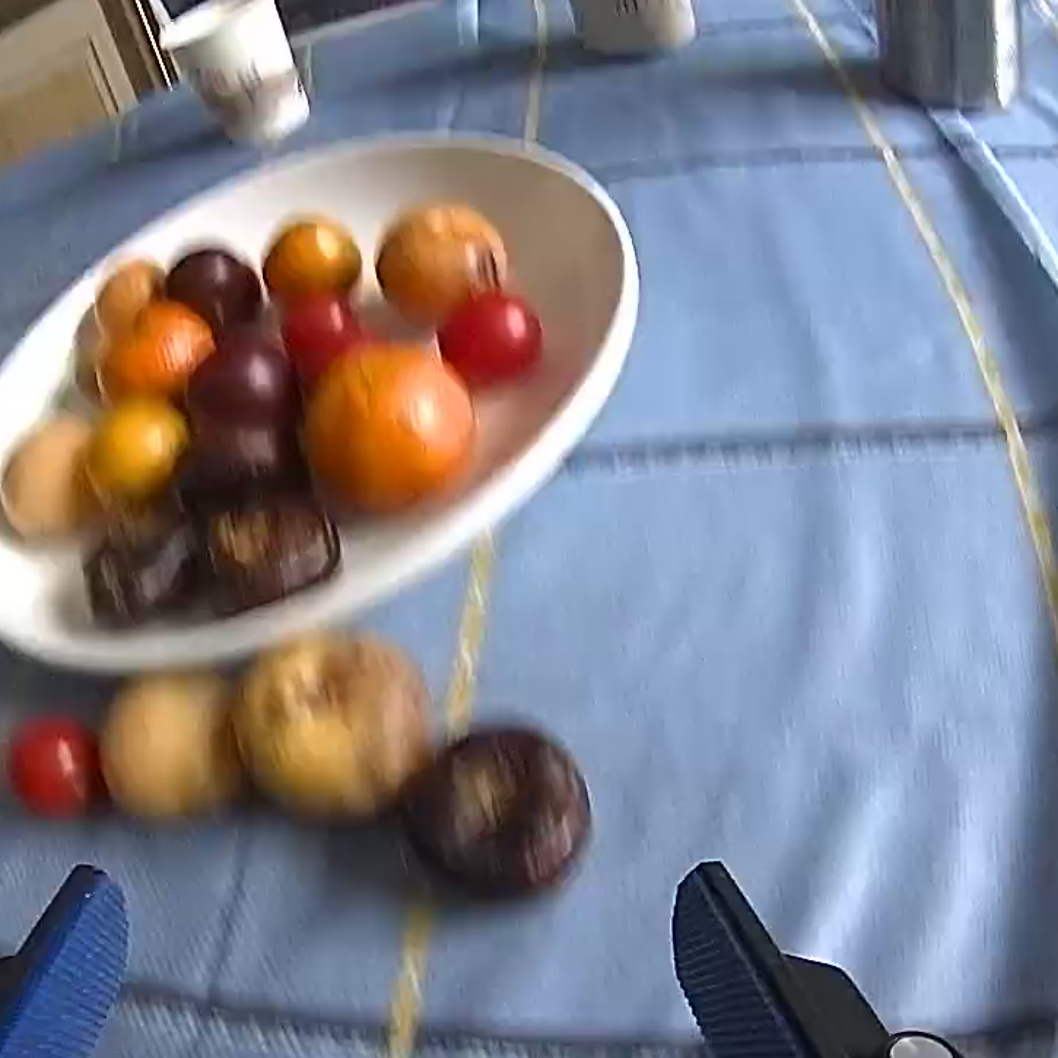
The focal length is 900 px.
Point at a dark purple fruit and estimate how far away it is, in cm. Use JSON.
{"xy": [499, 810], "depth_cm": 18.9}
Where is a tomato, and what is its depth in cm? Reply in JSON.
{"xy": [491, 336], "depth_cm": 25.5}
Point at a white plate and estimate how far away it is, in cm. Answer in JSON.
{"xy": [556, 218], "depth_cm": 28.4}
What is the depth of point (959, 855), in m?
0.165
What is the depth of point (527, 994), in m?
0.185
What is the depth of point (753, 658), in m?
0.208
